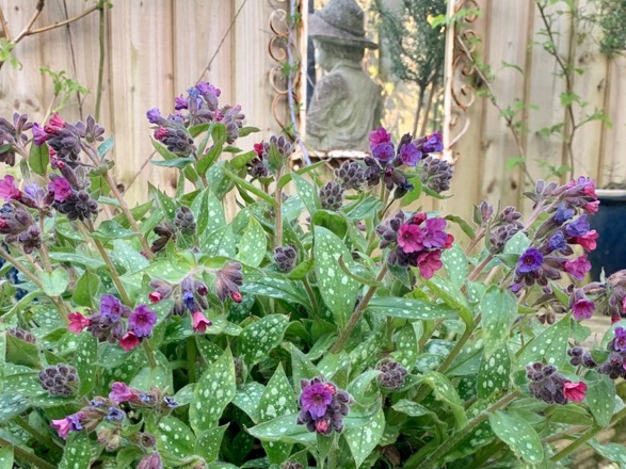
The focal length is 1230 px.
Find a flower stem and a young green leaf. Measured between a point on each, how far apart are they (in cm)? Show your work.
Flower stem: pixel (358, 311), depth ≈ 89.3 cm
Young green leaf: pixel (213, 393), depth ≈ 87.0 cm
Gap across the image ≈ 11.9 cm
Depth gap = 89.3 − 87.0 = 2.3 cm
Total distance = √(gap across the image² + depth gap²) = √(11.9² + 2.3²) = 12.1 cm
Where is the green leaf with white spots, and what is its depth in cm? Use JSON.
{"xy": [334, 274], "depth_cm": 91.0}
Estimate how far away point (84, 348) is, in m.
0.887
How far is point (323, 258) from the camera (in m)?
0.909
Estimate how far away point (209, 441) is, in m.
0.861
